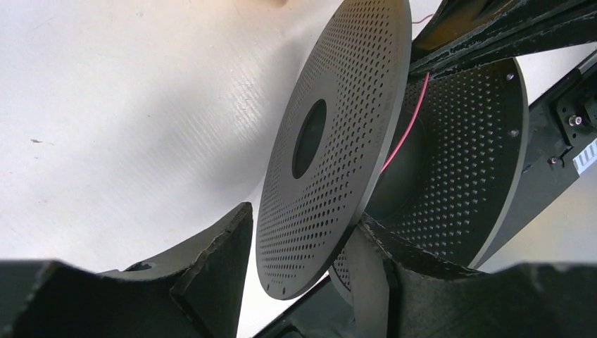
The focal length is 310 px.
- point column 267, row 179 or point column 187, row 170 farther away: point column 187, row 170
- distance from camera to point column 37, row 215 (cm): 25.7
- foreground pick, point column 294, row 279 vs point column 80, row 221: point column 294, row 279
- point column 63, row 208 observed depth (cm): 26.1
- estimated 3D distance, point column 267, row 179 to point column 294, row 279 (cm): 11.7
